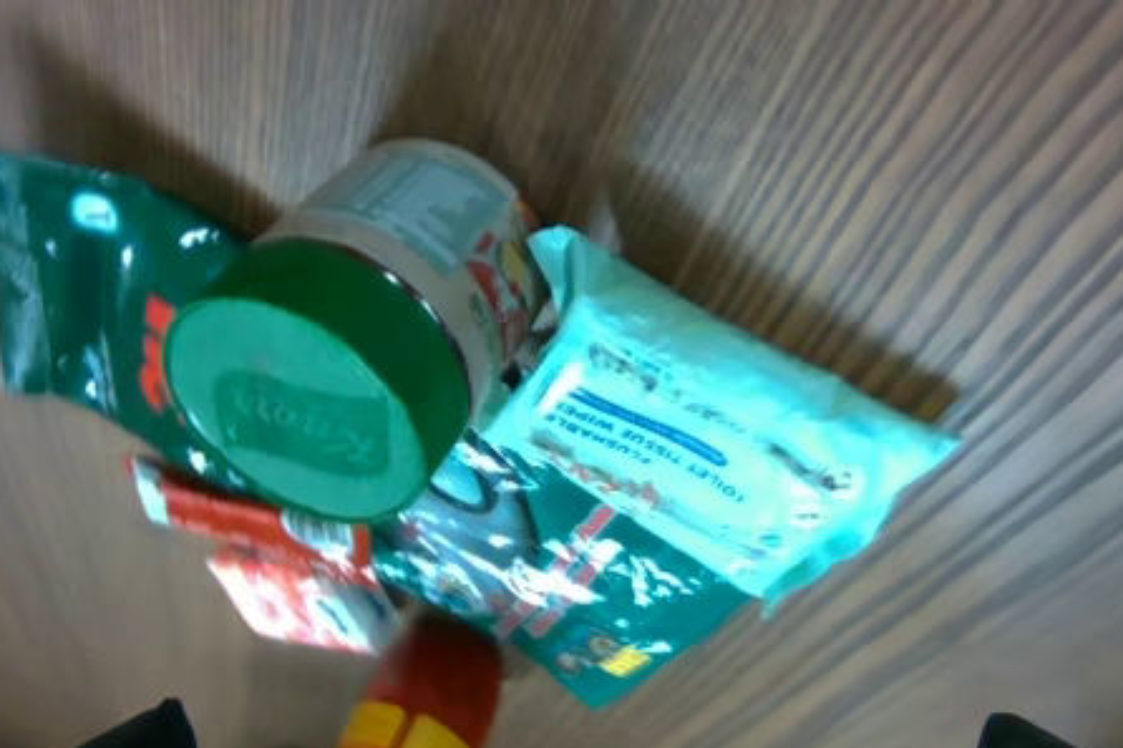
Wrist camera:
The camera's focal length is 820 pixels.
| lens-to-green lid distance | 17.1cm |
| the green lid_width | 6.2cm |
